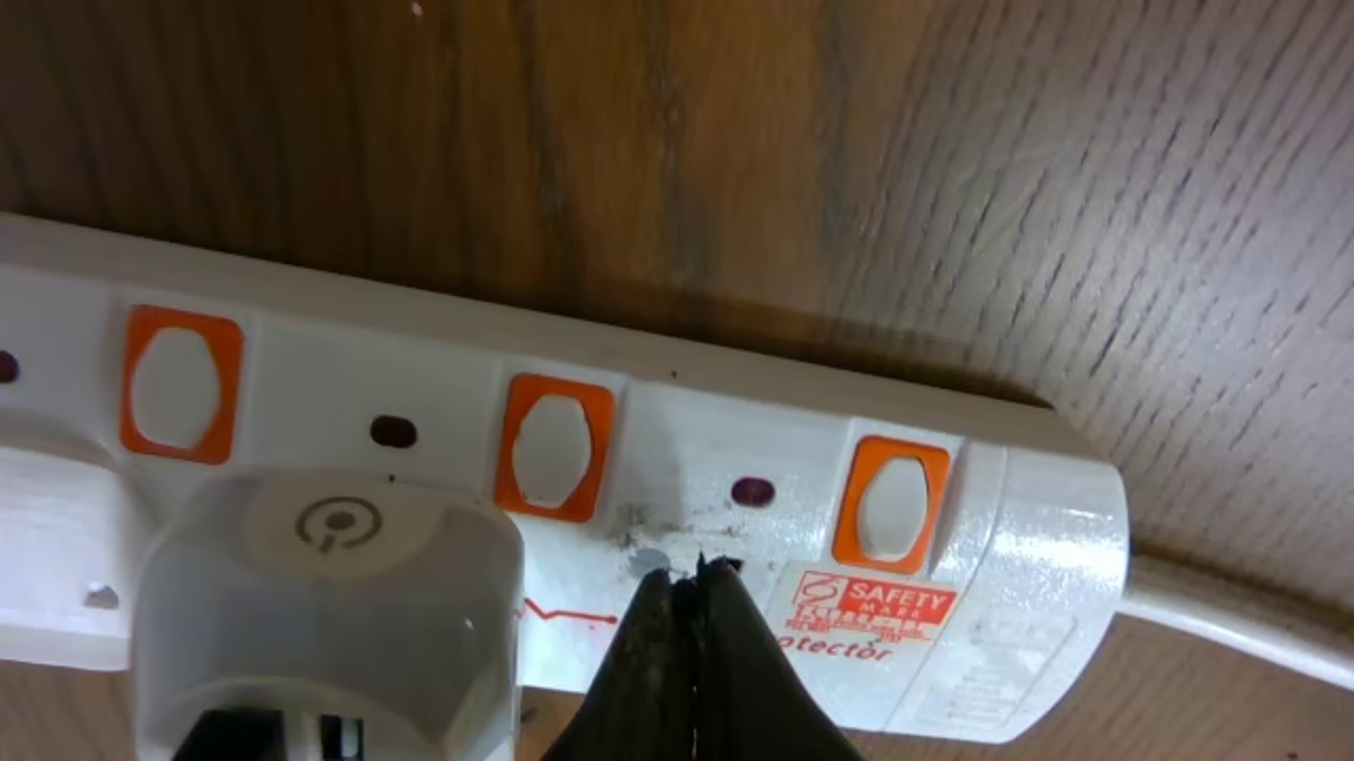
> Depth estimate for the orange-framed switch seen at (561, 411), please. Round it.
Depth: 11 cm.
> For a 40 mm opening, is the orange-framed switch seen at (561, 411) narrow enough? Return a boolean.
True
